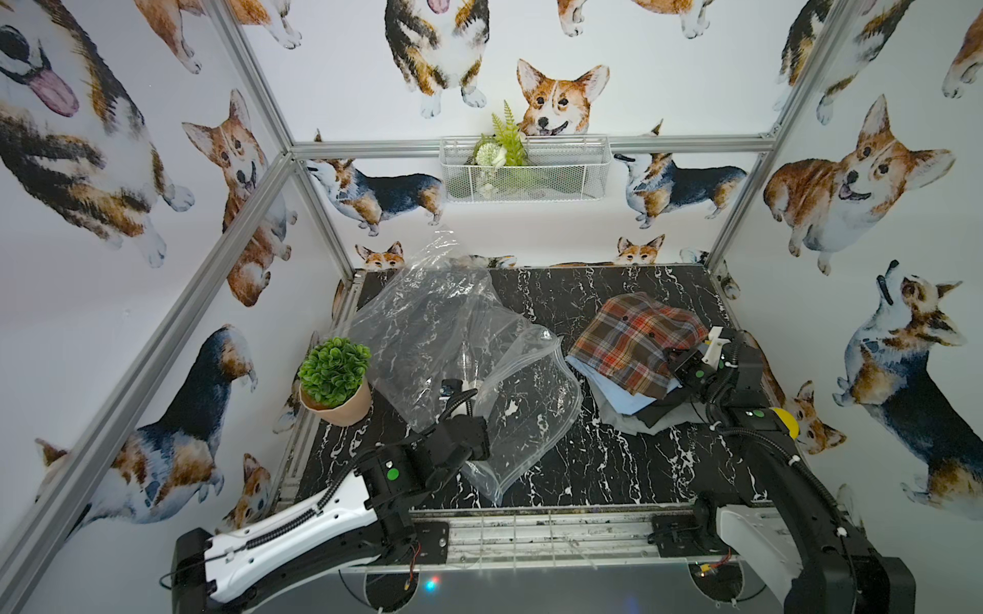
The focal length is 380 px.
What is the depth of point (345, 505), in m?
0.491
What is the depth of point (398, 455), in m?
0.547
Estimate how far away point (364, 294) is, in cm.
118.4
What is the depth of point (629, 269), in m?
1.240
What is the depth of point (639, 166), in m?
1.022
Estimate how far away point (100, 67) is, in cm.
51.6
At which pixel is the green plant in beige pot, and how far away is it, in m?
(335, 387), 0.825 m
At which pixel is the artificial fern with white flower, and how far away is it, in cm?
(506, 147), 83.3 cm
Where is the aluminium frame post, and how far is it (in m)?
(825, 37), 0.785 m
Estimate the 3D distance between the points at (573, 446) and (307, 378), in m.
0.605
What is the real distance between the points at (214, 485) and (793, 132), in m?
1.425
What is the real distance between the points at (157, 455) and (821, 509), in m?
0.922
